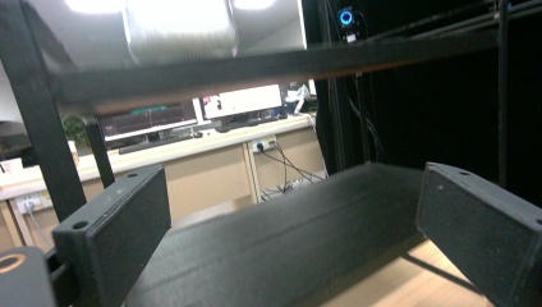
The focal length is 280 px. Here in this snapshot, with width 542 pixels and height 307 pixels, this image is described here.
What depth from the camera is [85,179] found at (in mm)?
1187

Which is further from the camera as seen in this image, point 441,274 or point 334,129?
point 334,129

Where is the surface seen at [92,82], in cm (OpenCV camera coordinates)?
(-7.1, -2.9, 11.0)

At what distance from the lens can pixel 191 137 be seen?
1.614 metres

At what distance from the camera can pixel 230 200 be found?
5.173ft

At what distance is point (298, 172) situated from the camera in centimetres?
181.6

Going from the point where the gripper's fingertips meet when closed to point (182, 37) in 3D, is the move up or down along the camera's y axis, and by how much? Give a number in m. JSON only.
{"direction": "up", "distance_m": 0.063}

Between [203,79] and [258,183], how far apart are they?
1.557 metres

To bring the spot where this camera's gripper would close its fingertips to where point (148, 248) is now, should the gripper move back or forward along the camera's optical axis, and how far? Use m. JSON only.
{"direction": "back", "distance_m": 0.029}

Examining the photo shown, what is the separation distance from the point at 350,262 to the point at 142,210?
0.163 metres

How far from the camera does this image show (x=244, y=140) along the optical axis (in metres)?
1.547

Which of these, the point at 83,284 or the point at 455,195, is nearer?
the point at 83,284

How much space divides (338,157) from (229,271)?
1.560 meters

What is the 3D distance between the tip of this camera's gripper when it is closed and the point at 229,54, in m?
0.073

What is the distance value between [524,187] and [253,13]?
445.6 cm

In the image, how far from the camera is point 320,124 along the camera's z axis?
180.9cm

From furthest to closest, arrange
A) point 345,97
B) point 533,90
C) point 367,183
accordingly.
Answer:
point 345,97
point 533,90
point 367,183

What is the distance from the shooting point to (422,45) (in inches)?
8.03

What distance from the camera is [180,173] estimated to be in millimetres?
1419

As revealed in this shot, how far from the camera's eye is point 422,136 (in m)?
1.185

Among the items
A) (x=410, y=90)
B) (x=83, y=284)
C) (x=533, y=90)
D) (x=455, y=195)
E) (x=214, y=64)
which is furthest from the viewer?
(x=410, y=90)

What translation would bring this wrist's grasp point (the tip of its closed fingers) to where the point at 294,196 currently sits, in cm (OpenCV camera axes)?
(2.0, 4.4, 22.7)

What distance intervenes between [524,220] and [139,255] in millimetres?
98

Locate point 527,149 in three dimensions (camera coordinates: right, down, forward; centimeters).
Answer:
(82.5, -1.7, 88.5)

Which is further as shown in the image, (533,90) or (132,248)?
(533,90)

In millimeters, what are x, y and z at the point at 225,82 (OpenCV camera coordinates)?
(-22, -35, 137)

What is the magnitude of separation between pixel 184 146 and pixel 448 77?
1214 mm
